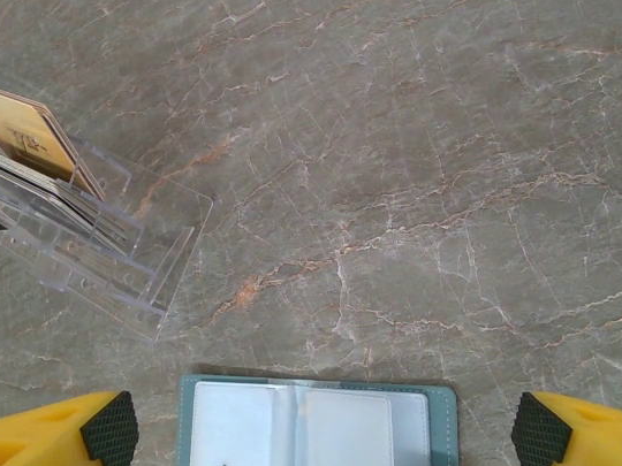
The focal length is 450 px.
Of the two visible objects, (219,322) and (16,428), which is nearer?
(16,428)

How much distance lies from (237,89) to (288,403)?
0.206m

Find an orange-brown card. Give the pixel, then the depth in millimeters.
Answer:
(24, 132), 226 millimeters

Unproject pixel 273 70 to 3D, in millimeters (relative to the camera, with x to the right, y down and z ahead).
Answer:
(-25, -107, 301)

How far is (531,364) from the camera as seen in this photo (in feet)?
0.652

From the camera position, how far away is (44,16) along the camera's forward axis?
1.429 feet

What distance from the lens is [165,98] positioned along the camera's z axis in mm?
339

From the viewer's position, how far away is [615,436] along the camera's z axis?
0.220ft

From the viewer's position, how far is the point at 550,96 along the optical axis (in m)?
0.221

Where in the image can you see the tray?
[122,259]

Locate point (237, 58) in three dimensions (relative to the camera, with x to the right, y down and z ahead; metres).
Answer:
(-0.051, -0.122, 0.317)

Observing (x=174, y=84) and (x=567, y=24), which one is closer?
(x=567, y=24)

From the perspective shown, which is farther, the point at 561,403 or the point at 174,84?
the point at 174,84

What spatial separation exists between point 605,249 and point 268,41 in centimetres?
23.8

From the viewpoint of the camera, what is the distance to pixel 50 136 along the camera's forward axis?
0.692ft

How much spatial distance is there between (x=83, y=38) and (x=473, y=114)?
0.347m

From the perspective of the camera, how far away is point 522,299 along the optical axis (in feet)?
0.677

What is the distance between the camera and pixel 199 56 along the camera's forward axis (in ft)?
1.092

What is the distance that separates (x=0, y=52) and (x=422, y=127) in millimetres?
441
